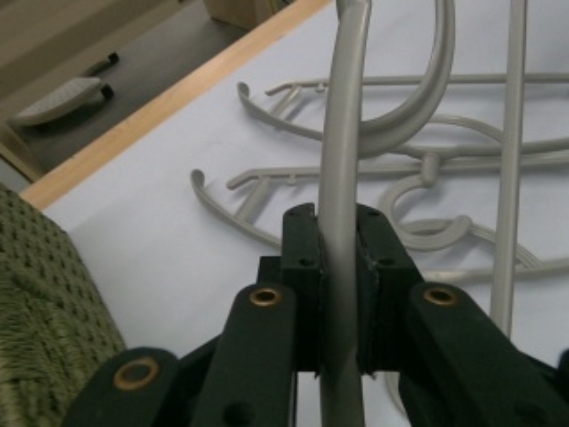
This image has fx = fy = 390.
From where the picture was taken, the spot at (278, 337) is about 6.1 centimetres away.
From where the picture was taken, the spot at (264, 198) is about 33.4 centimetres away.
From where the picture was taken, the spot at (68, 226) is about 37.7 centimetres away.
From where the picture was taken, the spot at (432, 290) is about 7.3 centimetres away.
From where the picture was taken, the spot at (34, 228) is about 30.2 centimetres away.
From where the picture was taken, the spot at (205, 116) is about 43.2 centimetres away.
